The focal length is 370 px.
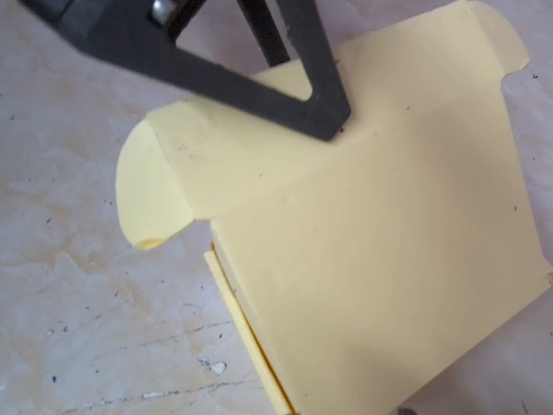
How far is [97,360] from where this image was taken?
20.5 centimetres

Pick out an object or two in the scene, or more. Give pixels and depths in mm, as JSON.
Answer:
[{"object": "lid", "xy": [379, 278], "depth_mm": 144}]

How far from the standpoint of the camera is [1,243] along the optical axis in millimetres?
237

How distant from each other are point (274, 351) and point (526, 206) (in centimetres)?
14.0

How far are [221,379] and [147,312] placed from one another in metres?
0.054

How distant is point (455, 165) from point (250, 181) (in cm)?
9.2

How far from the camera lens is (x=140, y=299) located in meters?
0.218

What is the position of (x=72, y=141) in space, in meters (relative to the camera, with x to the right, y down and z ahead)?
(-0.128, -0.039, 0.268)

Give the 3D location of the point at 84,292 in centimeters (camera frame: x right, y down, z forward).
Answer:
(-10.2, 4.5, 22.2)

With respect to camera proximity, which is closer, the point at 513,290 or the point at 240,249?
the point at 240,249

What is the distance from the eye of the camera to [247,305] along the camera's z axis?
0.132 m

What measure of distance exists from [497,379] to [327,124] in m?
0.169

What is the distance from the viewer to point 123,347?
0.207m

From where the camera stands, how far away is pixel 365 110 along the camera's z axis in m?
0.144

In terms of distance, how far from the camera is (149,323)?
21.2cm

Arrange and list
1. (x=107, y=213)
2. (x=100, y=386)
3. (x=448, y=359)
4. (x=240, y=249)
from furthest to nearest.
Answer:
(x=107, y=213)
(x=100, y=386)
(x=448, y=359)
(x=240, y=249)

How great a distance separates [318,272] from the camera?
0.451 feet
